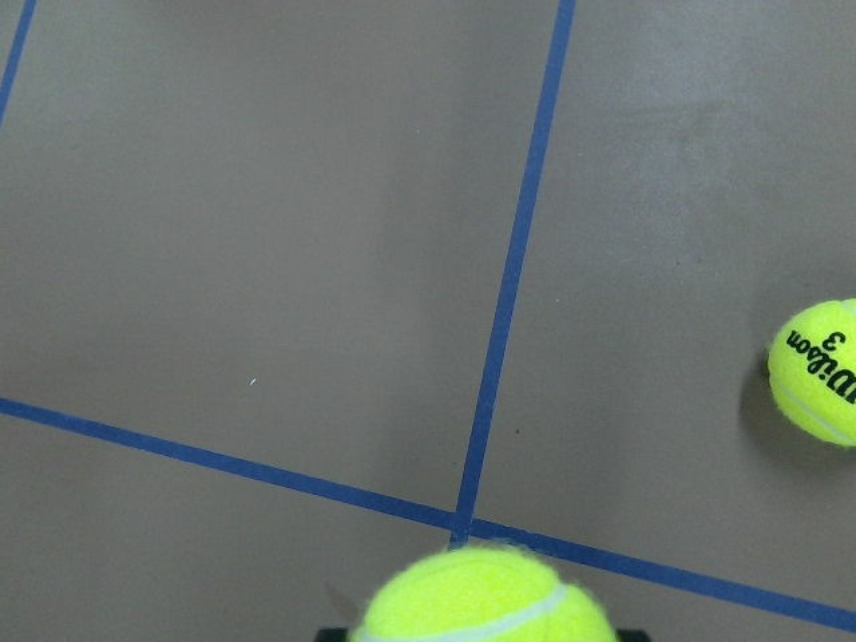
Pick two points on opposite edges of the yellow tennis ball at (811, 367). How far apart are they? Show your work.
Real size ≈ 5.9 cm
Opposite edges: (811, 308), (811, 434)
Apparent size = 434 − 308 = 126 px
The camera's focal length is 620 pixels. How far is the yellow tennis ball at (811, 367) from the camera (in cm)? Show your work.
Depth = focal length × real size / apparent size = 620 × 5.9 / 126 = 29.0 cm
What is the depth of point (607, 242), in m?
0.357
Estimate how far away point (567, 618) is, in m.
0.142
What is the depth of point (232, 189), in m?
0.411
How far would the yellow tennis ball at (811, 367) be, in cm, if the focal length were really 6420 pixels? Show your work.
Depth = focal length × real size / apparent size = 6420 × 5.9 / 126 = 300.6 cm
